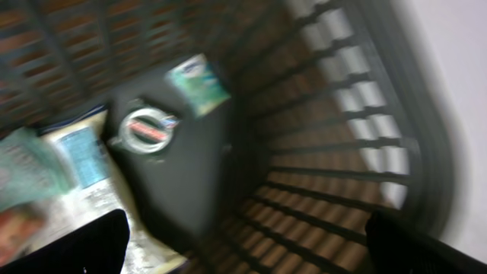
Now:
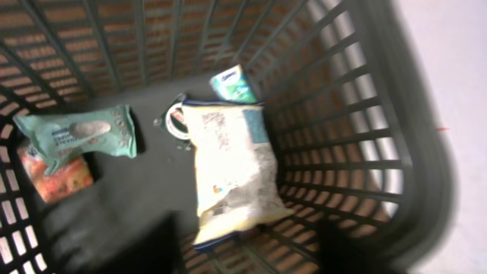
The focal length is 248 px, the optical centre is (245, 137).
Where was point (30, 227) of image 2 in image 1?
out of view
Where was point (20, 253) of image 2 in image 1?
out of view
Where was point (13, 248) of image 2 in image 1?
out of view
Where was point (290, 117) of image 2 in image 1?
[266, 100]
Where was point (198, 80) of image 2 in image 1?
[151, 78]
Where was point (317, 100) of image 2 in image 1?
[296, 79]
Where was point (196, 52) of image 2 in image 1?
[140, 48]
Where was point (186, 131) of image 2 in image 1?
[151, 141]
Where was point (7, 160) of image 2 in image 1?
out of view
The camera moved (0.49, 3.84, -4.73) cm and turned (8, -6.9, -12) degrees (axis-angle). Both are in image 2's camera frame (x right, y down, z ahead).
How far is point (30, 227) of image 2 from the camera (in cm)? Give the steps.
In image 1: out of view, so can't triangulate
Estimated depth ≈ 29.5 cm
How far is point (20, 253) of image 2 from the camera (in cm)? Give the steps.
In image 1: out of view, so can't triangulate
Estimated depth ≈ 27.3 cm
